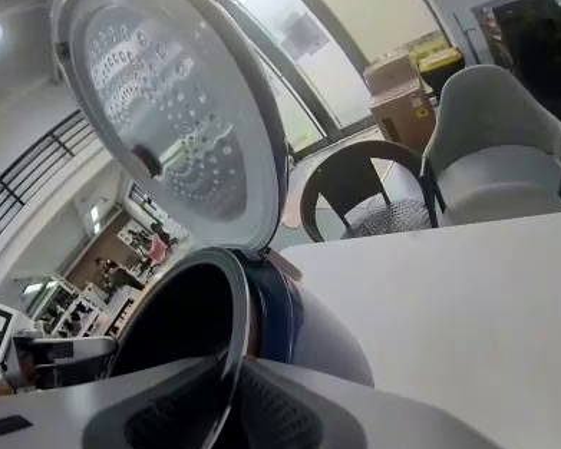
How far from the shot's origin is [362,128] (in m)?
3.631

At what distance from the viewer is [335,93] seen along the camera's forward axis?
3.449 metres

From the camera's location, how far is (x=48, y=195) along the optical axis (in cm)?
324.7

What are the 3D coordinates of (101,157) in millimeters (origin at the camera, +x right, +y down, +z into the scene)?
(-4453, -1928, 4361)

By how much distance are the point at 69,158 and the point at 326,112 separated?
240.81 inches

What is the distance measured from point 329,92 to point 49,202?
6242 mm

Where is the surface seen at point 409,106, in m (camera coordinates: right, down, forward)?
(1.332, -1.191, 2.057)

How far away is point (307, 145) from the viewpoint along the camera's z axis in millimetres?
4406

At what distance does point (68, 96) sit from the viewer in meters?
4.016

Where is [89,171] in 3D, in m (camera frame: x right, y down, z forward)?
(-4.606, -1.519, 4.108)

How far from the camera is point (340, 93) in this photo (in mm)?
3408

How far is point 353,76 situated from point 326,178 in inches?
114.64

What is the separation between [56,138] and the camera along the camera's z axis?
369.0cm

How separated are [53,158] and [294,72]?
19.393 ft

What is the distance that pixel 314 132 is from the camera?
4.127 meters

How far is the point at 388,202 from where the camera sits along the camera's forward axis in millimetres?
1217

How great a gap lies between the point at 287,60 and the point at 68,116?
5736 millimetres

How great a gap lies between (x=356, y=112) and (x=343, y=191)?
118.55 inches
